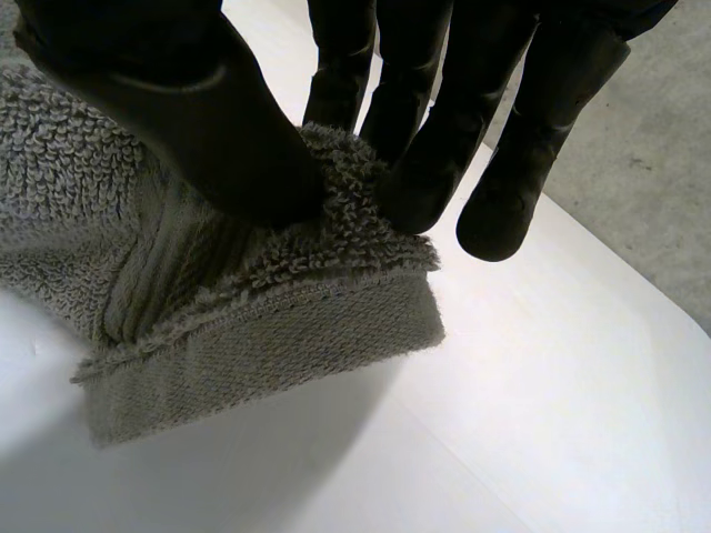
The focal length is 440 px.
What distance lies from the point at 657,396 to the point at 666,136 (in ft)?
1.17

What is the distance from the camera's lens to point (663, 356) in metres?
0.45

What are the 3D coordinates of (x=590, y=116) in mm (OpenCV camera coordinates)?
(324, -199, 589)

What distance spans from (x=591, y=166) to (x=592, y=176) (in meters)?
0.01

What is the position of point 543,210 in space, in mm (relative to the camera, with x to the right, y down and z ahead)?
(256, -70, 581)

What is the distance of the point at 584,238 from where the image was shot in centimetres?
59.5

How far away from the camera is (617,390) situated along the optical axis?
0.35 meters

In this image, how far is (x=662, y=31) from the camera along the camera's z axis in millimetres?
525

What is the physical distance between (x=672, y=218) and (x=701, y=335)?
6.30 inches

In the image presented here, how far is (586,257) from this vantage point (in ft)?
1.77

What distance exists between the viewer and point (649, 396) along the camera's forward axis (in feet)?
1.24

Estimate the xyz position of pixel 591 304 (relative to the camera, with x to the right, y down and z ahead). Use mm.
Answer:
(244, 43, 443)

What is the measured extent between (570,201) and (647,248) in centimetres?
12.1

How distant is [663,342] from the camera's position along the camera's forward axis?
1.579 feet

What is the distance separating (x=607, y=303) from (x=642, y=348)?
5.5cm

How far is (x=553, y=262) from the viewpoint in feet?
1.53

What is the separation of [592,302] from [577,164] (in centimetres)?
25.6

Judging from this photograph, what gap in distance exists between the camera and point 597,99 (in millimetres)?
579
